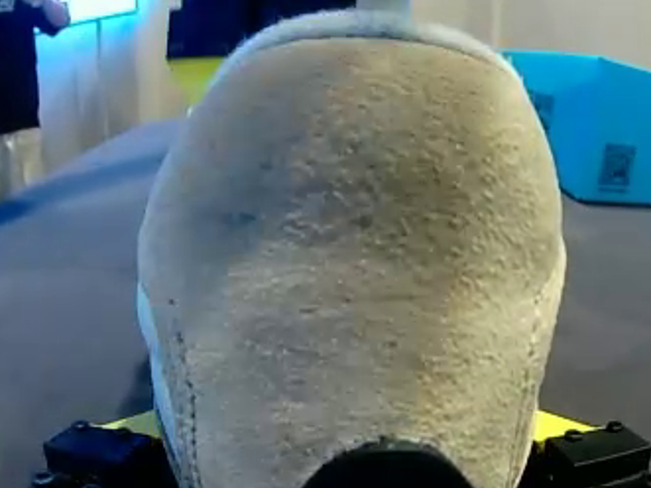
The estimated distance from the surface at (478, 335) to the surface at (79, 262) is 10.7in.
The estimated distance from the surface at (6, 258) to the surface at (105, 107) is 75.8in.
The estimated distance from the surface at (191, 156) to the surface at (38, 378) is 6.3in.
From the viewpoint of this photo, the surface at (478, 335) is 2.3in away.
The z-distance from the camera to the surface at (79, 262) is 9.8in.
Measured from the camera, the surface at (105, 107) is 71.6in away.
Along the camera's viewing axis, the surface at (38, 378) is 5.9in out.
